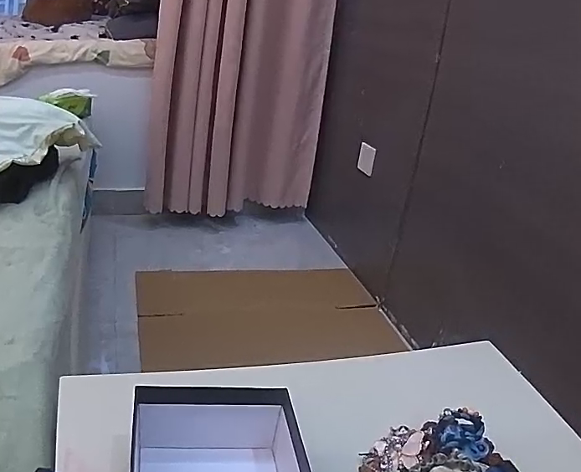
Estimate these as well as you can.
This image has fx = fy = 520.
In the actual world, point 233,189 is how far from point 110,53?
roughly 2.2ft
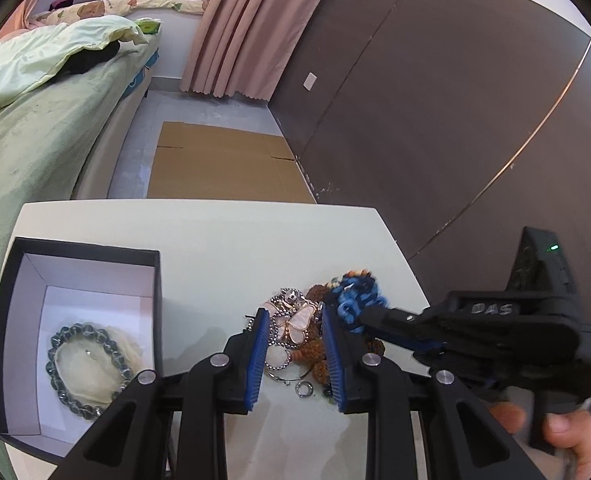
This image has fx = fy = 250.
In the actual world, point 316,90 is how far from point 432,104?
roughly 2.2ft
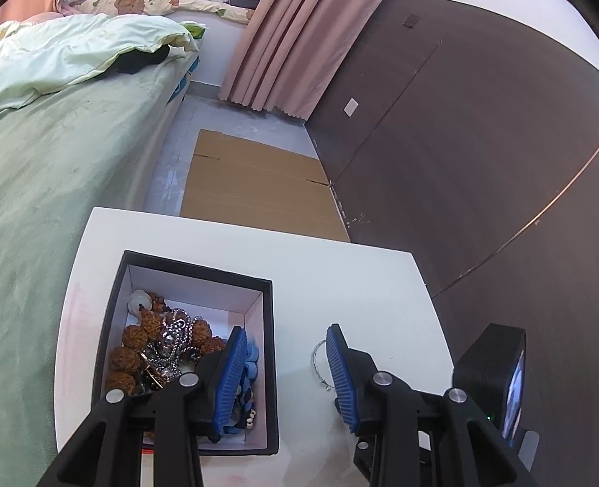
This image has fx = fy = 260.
In the actual world, point 425,64 is how far from point 168,348?
roughly 3.9ft
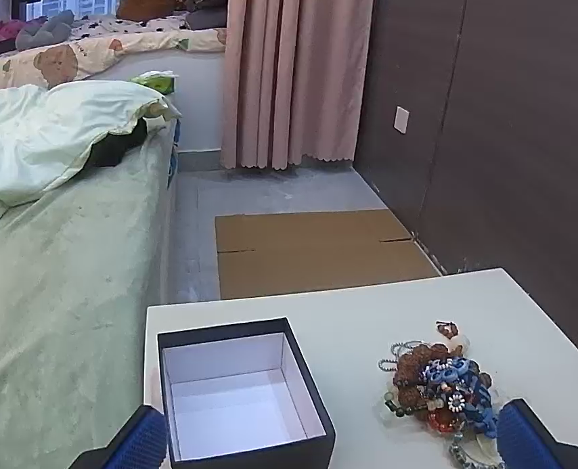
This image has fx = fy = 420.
In the actual world, point 121,28 is how far from point 65,55?
roughly 1.6ft
